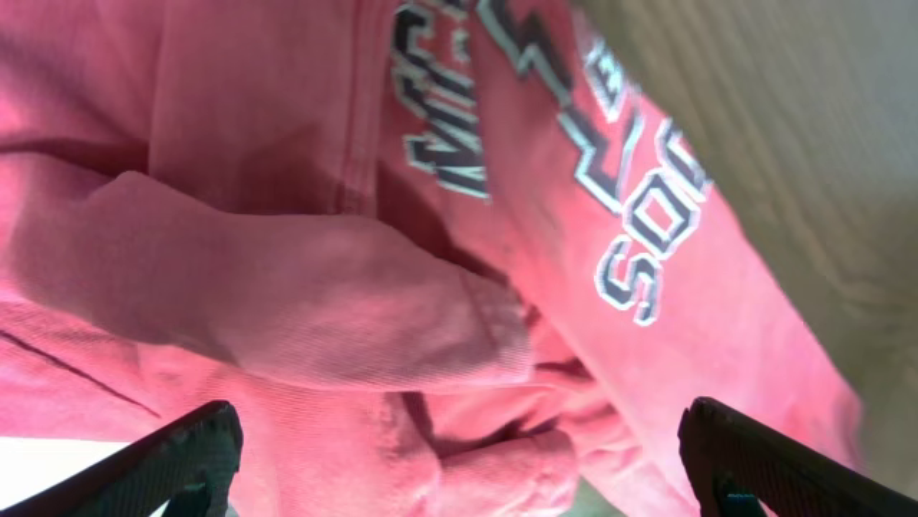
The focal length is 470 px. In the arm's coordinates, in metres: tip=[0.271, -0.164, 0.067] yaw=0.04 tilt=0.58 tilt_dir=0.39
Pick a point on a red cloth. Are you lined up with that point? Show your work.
Red cloth: at (320, 229)
Going straight down, the gripper lands at: (395, 361)
Gap right in the image ≈ -0.015 m
Gap up in the image ≈ 0.035 m
Image right, in the arm's axes = (cos(yaw), sin(yaw)) = (cos(0.04), sin(0.04)) = (0.999, 0.040)
Image up, in the arm's axes = (-sin(yaw), cos(yaw)) = (-0.040, 0.999)
Move = gap right × image right + gap up × image up = -0.015 × (0.999, 0.040) + 0.035 × (-0.040, 0.999) = (-0.016, 0.034) m
Target = tip + move = (0.271, -0.164) + (-0.016, 0.034) = (0.255, -0.130) m
Length of the move = √((-0.016)² + 0.034²) = 0.038 m
Lined up (within 0.02 m)? 0.038 ≥ 0.02, so no
